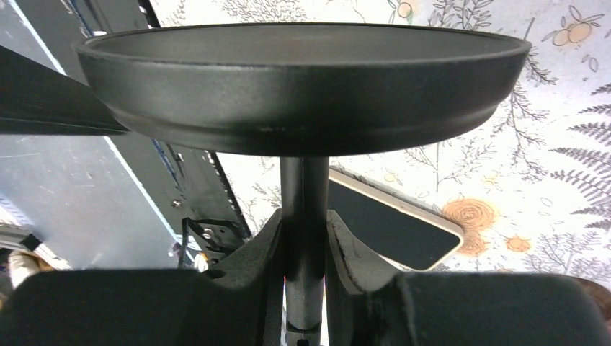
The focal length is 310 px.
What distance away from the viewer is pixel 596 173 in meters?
0.21

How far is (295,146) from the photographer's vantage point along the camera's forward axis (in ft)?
0.20

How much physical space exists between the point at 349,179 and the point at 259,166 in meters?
0.09

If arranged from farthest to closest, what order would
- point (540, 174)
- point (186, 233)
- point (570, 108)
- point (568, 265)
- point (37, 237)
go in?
point (37, 237) → point (186, 233) → point (568, 265) → point (540, 174) → point (570, 108)

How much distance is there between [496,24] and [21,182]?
62.5cm

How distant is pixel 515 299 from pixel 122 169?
417mm

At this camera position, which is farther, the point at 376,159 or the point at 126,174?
the point at 126,174

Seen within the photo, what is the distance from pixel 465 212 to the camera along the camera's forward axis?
0.27m

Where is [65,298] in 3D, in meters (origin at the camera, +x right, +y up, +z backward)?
(-0.026, -0.013, -0.033)

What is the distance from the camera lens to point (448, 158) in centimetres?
24.1

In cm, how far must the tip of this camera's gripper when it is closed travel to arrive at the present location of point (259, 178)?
17.5

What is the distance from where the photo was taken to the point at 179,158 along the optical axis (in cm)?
33.0

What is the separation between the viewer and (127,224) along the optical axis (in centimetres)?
46.3

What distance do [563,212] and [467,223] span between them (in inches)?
2.71

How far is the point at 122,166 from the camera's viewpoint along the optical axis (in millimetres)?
365

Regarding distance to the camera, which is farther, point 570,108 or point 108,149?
point 108,149

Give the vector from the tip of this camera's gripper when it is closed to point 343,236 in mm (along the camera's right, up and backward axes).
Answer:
(12, -2, 46)

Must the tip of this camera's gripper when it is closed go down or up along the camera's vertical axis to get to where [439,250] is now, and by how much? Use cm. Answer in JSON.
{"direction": "down", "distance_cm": 5.2}

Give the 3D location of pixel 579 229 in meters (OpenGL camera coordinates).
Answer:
(0.219, -0.043, -0.249)

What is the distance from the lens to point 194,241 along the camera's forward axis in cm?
44.7

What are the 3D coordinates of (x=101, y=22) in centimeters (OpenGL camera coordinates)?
(-16.5, 12.3, -24.5)

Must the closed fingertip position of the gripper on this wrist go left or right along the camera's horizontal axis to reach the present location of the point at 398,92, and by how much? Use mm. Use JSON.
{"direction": "right", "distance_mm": 18}

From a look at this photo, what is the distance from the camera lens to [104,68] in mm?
66

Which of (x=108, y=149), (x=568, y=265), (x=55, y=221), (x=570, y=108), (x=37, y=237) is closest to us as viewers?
(x=570, y=108)

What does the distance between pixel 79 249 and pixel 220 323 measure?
0.71 metres

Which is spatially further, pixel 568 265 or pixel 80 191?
pixel 80 191

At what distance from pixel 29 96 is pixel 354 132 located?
0.339 ft
